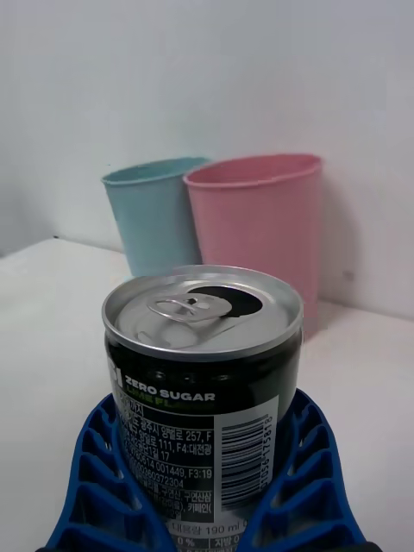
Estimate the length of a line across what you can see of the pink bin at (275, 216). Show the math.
True size ≈ 14.3 cm
Opposite edges: (199, 242), (318, 245)
Size in pixels = √((318 − 199)² + (245 − 242)²) = 119 px
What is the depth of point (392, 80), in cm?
35.5
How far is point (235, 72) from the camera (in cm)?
45.4
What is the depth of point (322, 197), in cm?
45.7
